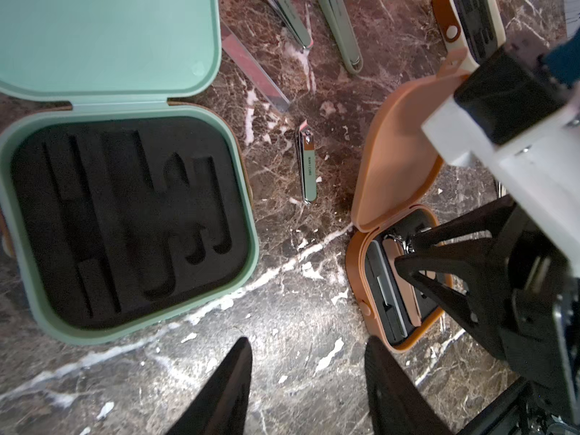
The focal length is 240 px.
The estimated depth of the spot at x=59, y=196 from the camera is 12.7 cm.
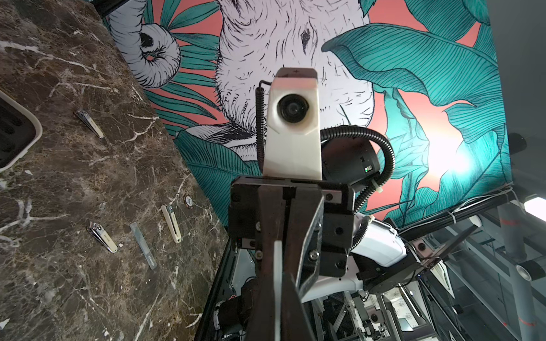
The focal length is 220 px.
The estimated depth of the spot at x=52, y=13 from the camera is 42.1 cm.
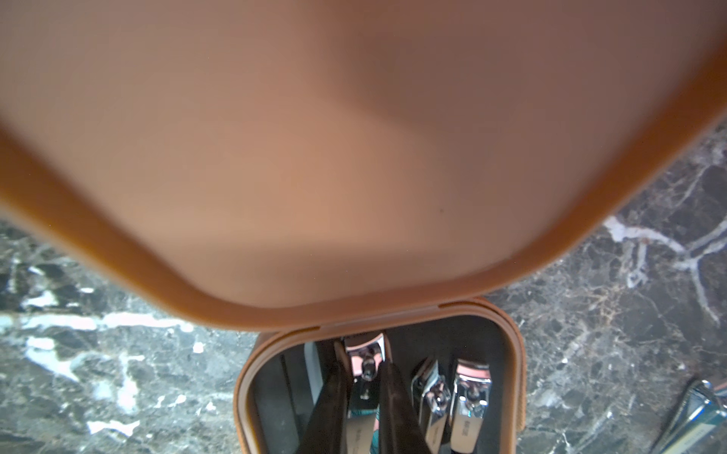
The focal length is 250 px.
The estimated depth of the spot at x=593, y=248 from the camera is 11.4 cm.
